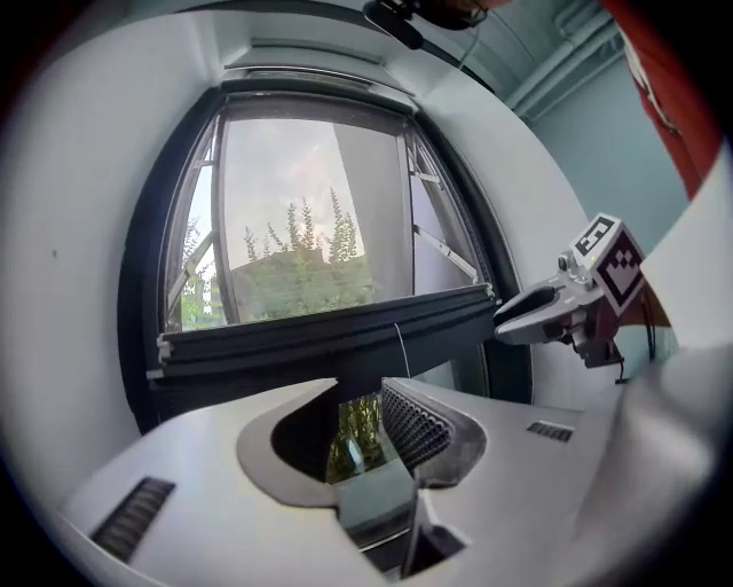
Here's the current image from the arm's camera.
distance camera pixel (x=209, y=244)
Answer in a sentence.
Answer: I'd say 36.6 centimeters.
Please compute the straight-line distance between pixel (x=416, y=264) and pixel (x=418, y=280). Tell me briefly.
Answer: Close to 6.5 centimeters.
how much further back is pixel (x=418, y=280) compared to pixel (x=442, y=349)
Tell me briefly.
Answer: Estimated 38.1 centimeters.
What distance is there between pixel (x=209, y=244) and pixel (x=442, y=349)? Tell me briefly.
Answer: Looks like 61.2 centimeters.
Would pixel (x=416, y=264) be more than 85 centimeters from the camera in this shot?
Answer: no
